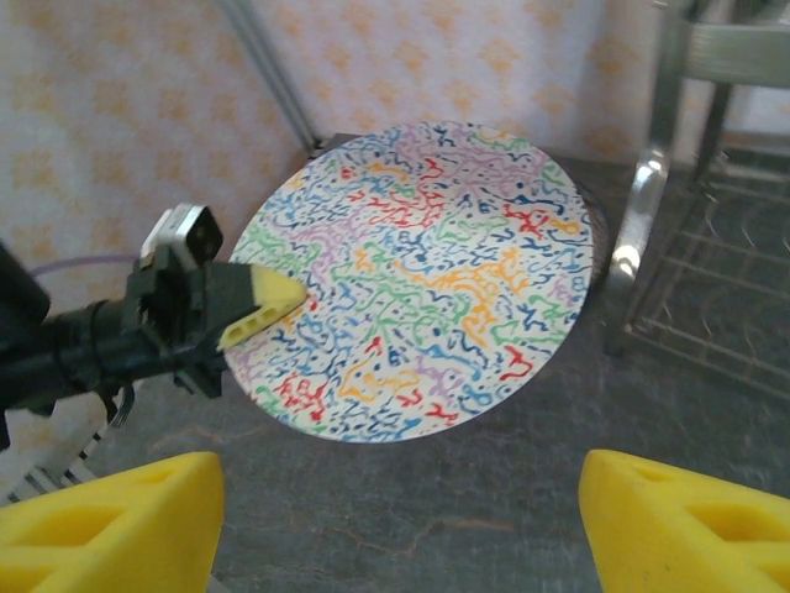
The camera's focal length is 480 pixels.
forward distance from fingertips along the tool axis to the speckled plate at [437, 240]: 0.241 m.
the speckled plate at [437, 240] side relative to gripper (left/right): Right.
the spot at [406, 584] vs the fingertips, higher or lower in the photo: Lower.
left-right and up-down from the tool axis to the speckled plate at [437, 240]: Right: 0.025 m / down: 0.039 m.
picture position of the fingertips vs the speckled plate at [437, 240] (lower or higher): Lower.
